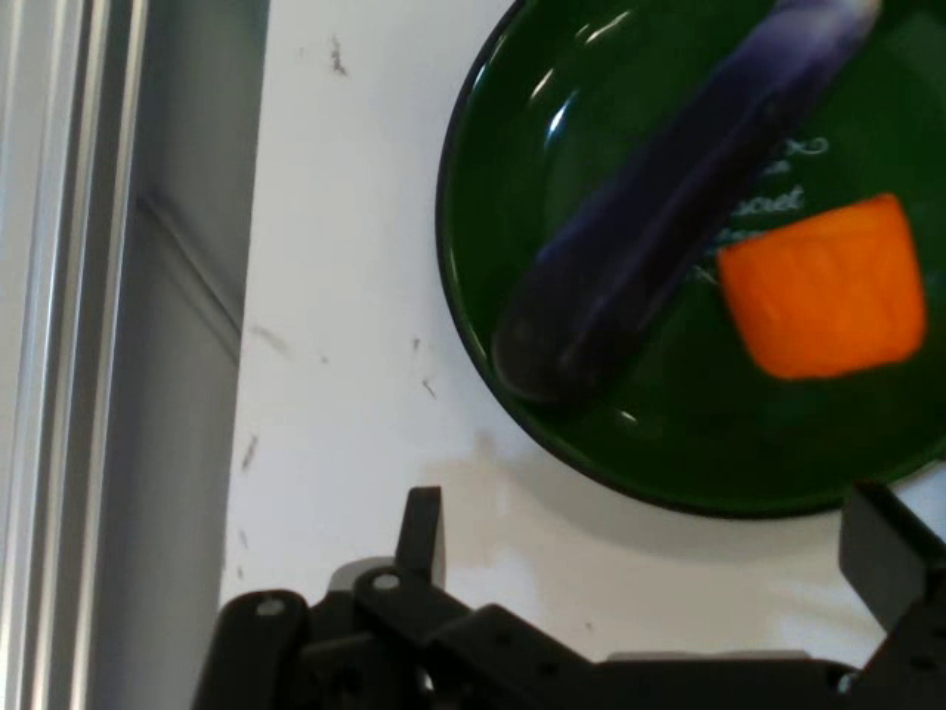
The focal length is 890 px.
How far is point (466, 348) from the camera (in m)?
0.351
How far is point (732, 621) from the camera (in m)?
0.338
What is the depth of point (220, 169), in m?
0.716
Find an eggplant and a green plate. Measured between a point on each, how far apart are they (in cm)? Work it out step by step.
Eggplant: pixel (580, 311), depth ~ 31.4 cm
Green plate: pixel (572, 80), depth ~ 36.6 cm
Gap across the image ~ 9.7 cm
Depth gap = 36.6 - 31.4 = 5.2 cm
Total distance = sqrt(gap across the image**2 + depth gap**2) = sqrt(9.7**2 + 5.2**2) = 11.0 cm
